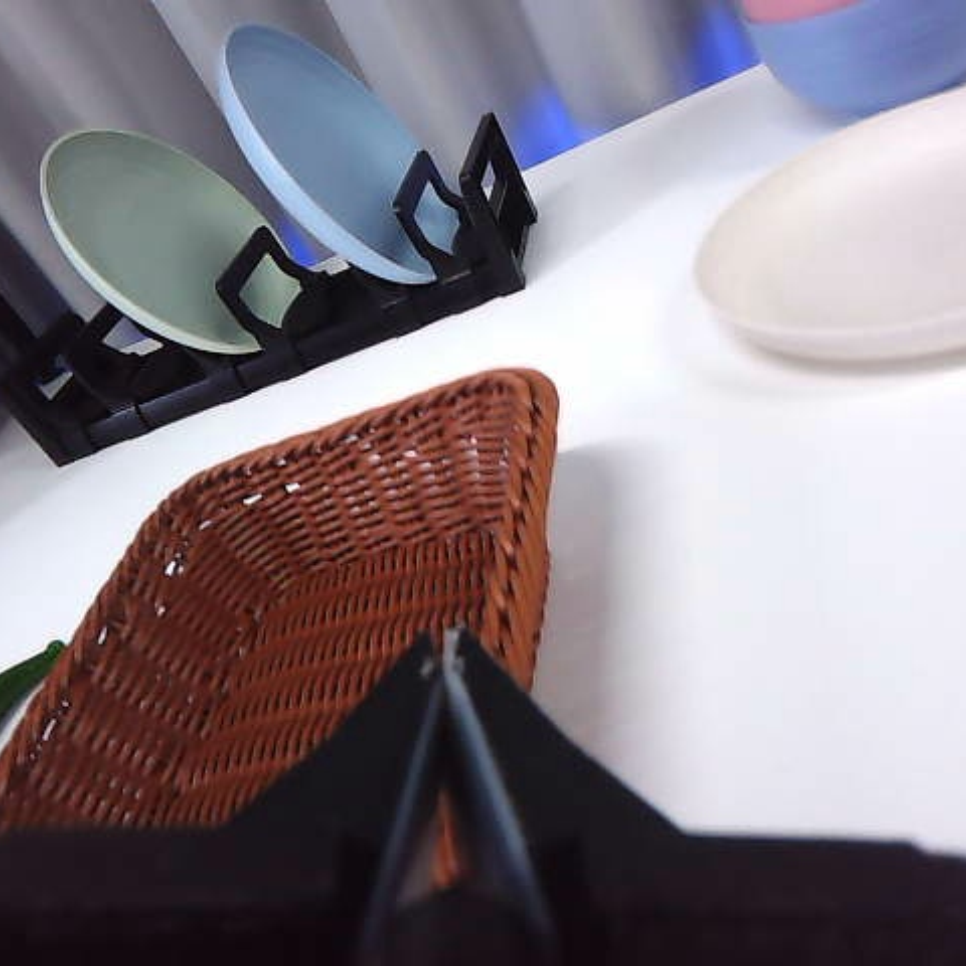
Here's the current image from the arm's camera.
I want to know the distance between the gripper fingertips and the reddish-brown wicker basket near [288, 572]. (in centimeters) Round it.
roughly 29 cm
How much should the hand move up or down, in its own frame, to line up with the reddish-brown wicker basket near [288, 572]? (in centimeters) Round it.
down by 12 cm
